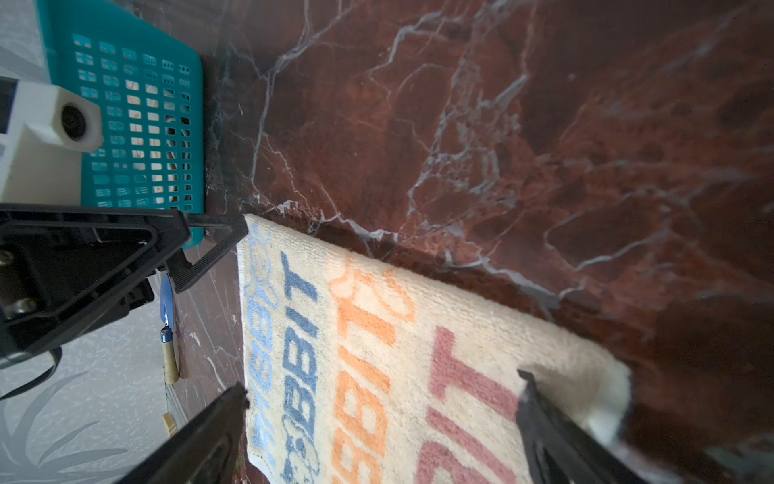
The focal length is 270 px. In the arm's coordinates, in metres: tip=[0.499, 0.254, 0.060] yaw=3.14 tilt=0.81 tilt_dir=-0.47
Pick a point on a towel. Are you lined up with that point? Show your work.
Towel: pixel (383, 358)
Spot straight below the gripper: (430, 355)
Offset right in the picture ≈ -0.028 m
Offset up in the picture ≈ -0.012 m
Picture right, in the arm's axes = (cos(yaw), sin(yaw)) = (cos(3.14), sin(3.14)) = (-1.000, 0.002)
Picture up, in the arm's axes = (-sin(yaw), cos(yaw)) = (-0.002, -1.000)
Move = offset right * picture right + offset up * picture up = -0.028 * (-1.000, 0.002) + (-0.012) * (-0.002, -1.000) = (0.028, 0.012) m
Goal = tip + move = (0.499, 0.254) + (0.028, 0.012) = (0.527, 0.266) m
Distance to move = sqrt(0.028^2 + 0.012^2) = 0.030 m
Lined up (within 0.02 m)? 0.030 >= 0.02, so no
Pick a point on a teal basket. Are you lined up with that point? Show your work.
Teal basket: pixel (114, 59)
Spot straight below the gripper: (430, 355)
Offset right in the picture ≈ -0.253 m
Offset up in the picture ≈ 0.172 m
Picture right, in the arm's axes = (cos(yaw), sin(yaw)) = (cos(3.14), sin(3.14)) = (-1.000, 0.002)
Picture up, in the arm's axes = (-sin(yaw), cos(yaw)) = (-0.002, -1.000)
Move = offset right * picture right + offset up * picture up = -0.253 * (-1.000, 0.002) + 0.172 * (-0.002, -1.000) = (0.253, -0.173) m
Goal = tip + move = (0.499, 0.254) + (0.253, -0.173) = (0.752, 0.081) m
Distance to move = sqrt(0.253^2 + (-0.173)^2) = 0.306 m
Lined up (within 0.02 m)? 0.306 >= 0.02, so no
